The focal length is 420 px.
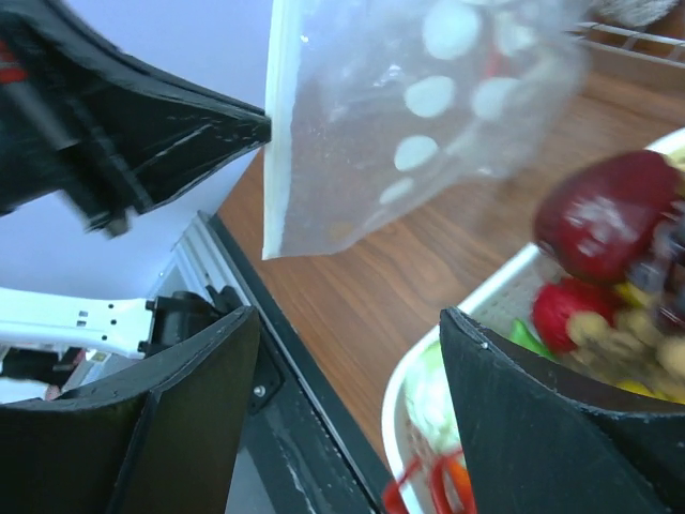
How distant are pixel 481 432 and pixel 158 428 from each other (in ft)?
0.23

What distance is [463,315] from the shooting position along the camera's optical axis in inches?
5.22

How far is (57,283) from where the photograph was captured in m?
0.70

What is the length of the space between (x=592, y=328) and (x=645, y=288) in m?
0.06

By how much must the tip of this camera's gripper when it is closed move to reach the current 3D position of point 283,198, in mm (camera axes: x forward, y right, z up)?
(111, -41, 58)

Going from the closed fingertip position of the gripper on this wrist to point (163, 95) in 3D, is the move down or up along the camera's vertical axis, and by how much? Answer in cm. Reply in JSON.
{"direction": "up", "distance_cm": 9.6}

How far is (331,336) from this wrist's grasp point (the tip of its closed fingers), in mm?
372

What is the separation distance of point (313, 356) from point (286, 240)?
10.45 inches

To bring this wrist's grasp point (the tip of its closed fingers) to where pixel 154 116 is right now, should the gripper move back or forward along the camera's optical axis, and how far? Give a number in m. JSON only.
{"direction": "forward", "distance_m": 0.048}

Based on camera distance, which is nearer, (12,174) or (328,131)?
(12,174)

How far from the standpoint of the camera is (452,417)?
0.860ft

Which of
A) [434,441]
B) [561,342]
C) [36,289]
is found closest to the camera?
[434,441]

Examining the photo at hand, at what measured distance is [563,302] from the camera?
0.31 m

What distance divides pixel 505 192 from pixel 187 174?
0.32 metres

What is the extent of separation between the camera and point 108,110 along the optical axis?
0.19 metres

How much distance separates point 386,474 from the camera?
16.67 inches

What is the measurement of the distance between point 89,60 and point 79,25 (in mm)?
30

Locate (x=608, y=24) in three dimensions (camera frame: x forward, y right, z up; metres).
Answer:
(0.364, 0.225, 0.209)

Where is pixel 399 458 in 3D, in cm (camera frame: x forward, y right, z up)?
(32.8, 3.8, -15.3)

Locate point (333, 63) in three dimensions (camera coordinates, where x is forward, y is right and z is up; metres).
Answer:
(0.207, -0.009, 0.099)

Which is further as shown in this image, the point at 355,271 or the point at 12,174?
the point at 355,271

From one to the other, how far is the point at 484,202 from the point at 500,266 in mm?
72

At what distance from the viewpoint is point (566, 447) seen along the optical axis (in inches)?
2.39

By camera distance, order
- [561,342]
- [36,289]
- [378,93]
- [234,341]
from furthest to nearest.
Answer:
1. [36,289]
2. [561,342]
3. [378,93]
4. [234,341]

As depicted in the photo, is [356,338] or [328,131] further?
[356,338]

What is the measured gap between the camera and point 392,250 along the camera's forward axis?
49.5cm

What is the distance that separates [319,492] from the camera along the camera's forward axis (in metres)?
0.46
